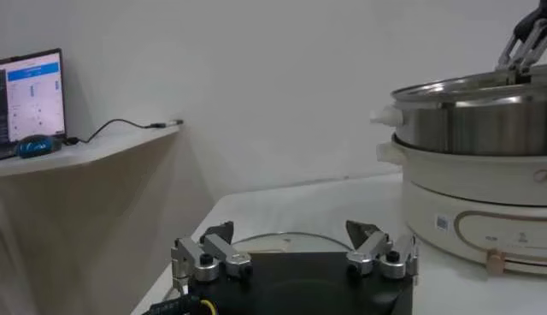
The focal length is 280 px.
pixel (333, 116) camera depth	0.703 m
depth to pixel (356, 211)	0.548 m
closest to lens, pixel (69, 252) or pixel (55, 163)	pixel (55, 163)
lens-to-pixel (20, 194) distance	0.899 m
